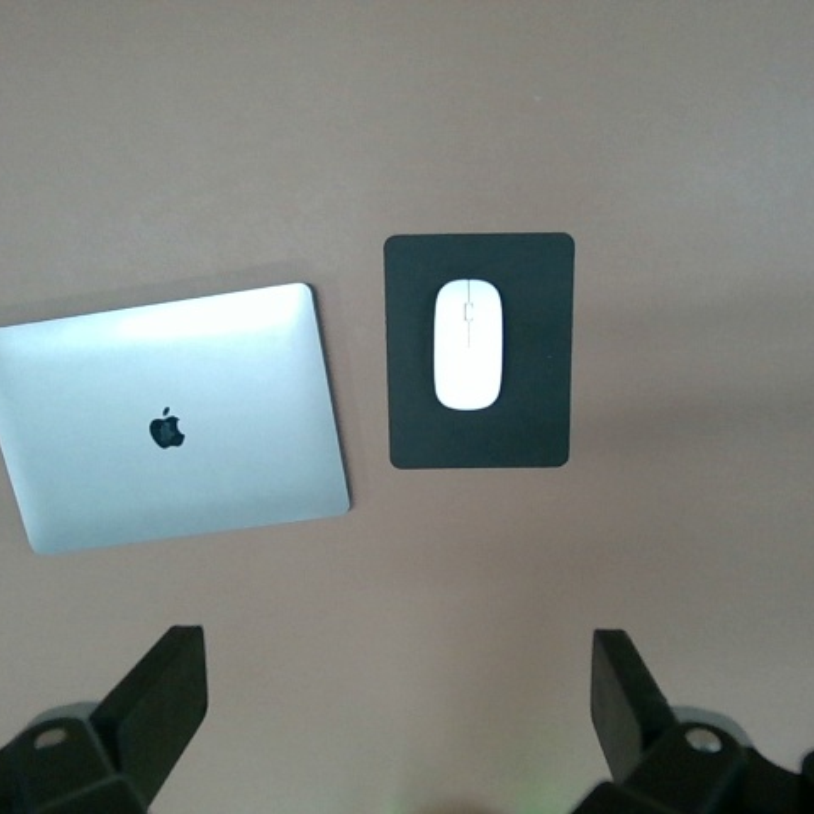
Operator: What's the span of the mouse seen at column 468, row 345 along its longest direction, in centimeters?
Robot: 11 cm end to end.
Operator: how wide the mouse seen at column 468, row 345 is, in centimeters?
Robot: That'd be about 6 cm.
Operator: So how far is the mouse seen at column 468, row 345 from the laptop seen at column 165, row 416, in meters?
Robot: ~0.28 m
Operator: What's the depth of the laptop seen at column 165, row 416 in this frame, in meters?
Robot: The camera is 0.59 m from the laptop seen at column 165, row 416.
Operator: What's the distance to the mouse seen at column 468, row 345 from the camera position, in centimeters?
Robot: Around 57 cm.
